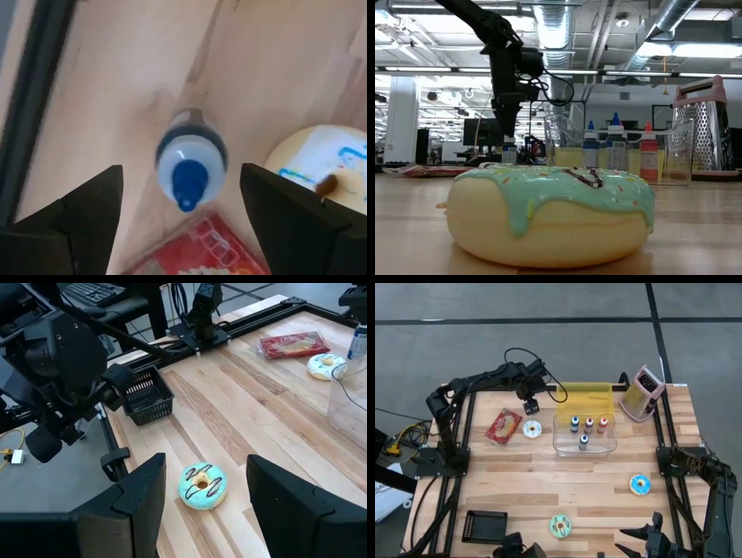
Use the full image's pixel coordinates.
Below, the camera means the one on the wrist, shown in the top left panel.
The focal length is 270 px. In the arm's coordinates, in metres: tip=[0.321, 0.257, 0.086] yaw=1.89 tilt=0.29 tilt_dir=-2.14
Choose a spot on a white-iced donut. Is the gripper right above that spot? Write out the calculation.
White-iced donut: at (339, 173)
Where the gripper would land: (185, 174)
Offset right in the image ≈ 0.090 m
Offset up in the image ≈ -0.018 m
Image right, in the arm's axes = (cos(yaw), sin(yaw)) = (cos(1.89), sin(1.89)) = (-0.314, 0.949)
Image up, in the arm's axes = (-sin(yaw), cos(yaw)) = (-0.949, -0.314)
Move = offset right × image right + offset up × image up = 0.090 × (-0.314, 0.949) + (-0.018) × (-0.949, -0.314) = (-0.011, 0.091) m
Target = tip + move = (0.321, 0.257) + (-0.011, 0.091) = (0.310, 0.348) m
Distance to move = √((-0.011)² + 0.091²) = 0.092 m
Lined up (within 0.02 m)? 0.092 ≥ 0.02, so no
